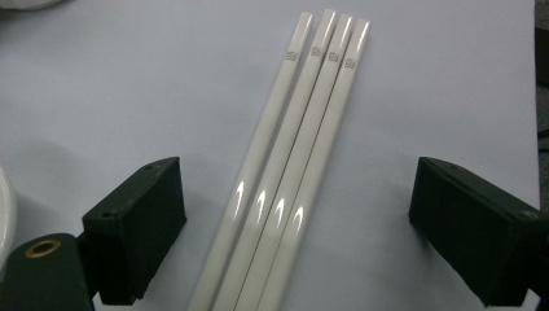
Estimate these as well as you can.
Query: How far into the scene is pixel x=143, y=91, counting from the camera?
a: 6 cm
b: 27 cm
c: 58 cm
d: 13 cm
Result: d
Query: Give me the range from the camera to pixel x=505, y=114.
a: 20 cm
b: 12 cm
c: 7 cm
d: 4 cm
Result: b
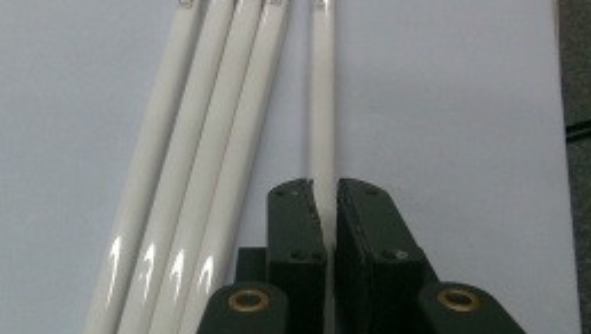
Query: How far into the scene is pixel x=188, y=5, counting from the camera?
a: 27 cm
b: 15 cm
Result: b
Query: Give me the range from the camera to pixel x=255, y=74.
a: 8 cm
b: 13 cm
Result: b
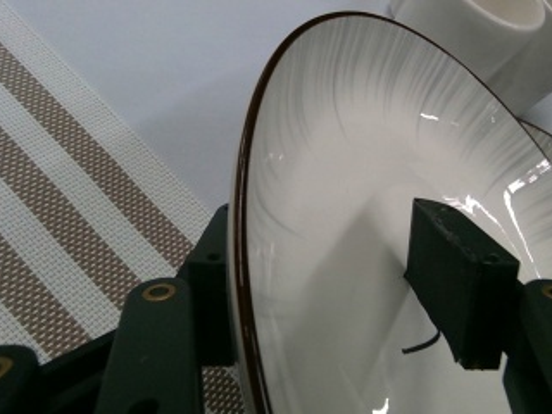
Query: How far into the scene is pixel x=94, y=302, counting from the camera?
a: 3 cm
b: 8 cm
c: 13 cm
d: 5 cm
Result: c
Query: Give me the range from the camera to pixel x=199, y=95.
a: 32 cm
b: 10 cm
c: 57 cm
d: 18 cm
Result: d
